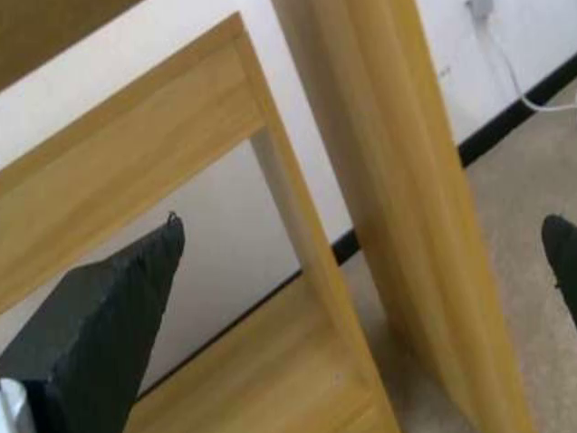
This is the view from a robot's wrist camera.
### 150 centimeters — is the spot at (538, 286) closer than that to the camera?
yes

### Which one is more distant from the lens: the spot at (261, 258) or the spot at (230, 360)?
the spot at (261, 258)

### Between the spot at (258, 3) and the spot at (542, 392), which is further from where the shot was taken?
the spot at (258, 3)

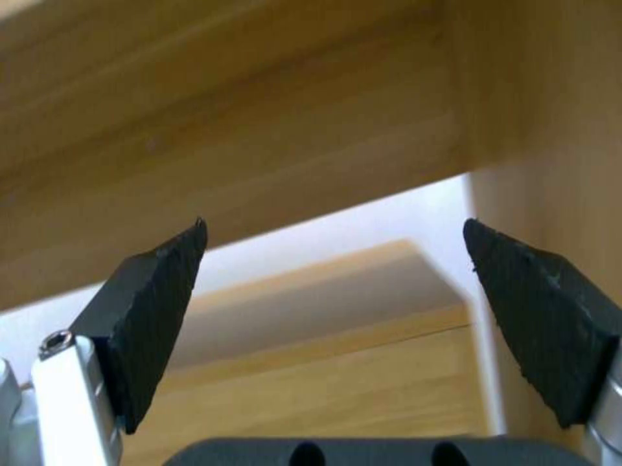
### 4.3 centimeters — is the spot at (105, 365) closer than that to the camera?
no

